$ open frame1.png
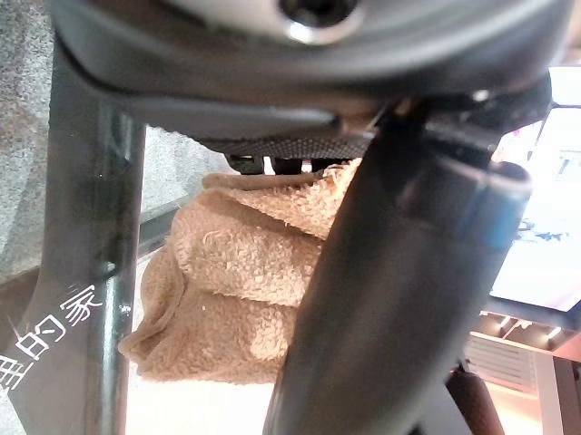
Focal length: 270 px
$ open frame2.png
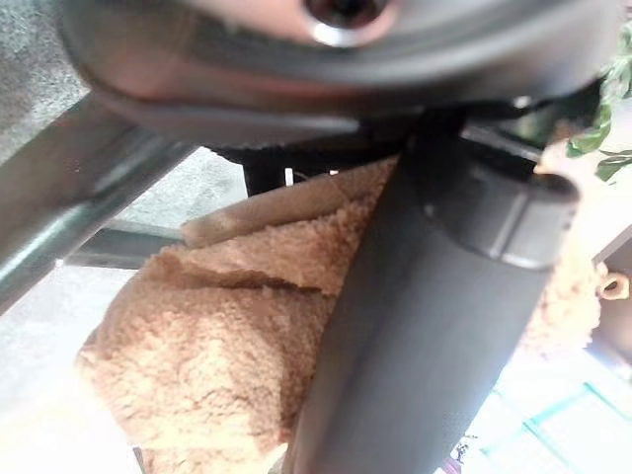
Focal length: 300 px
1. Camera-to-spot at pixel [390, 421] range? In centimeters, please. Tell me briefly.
7.0 cm, roughly.
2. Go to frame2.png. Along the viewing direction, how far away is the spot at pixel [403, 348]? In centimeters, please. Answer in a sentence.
The spot at pixel [403, 348] sits about 6.6 cm away.
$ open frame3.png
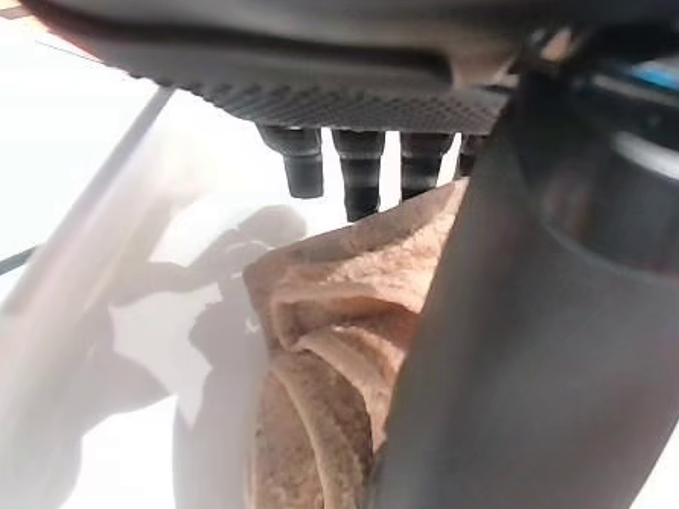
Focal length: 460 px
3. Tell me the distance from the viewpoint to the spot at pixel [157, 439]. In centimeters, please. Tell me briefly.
Roughly 14.9 cm from the viewpoint.
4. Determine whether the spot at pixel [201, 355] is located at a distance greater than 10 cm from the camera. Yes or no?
yes
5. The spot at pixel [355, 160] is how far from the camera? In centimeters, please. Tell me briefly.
Close to 16.0 cm.
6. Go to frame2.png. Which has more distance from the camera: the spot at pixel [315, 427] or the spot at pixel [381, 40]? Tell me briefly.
The spot at pixel [315, 427], by depth.
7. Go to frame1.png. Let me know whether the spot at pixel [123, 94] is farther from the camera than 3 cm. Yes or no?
yes
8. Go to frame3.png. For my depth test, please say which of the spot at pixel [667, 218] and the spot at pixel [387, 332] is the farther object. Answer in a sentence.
The spot at pixel [387, 332] is the more distant one.
